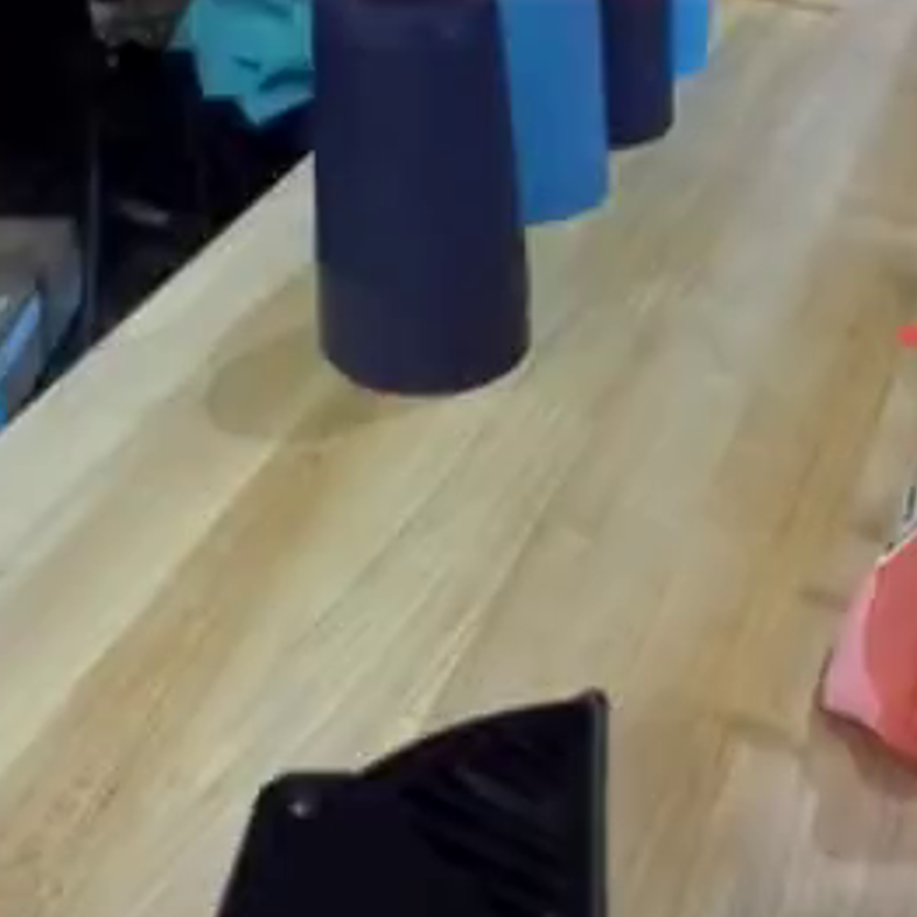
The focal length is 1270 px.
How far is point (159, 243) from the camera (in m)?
2.151
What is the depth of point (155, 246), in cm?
214.1
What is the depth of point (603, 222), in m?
0.528
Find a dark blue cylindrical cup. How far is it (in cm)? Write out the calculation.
Pixel: (418, 232)
Edge pixels: (318, 190), (517, 185)
Size in pixels = √((517 - 318)² + (190 - 185)²) = 199 px
True size ≈ 6.4 cm
Depth = focal length · true size / size in pixels = 1270 · 6.4 / 199 = 40.8 cm
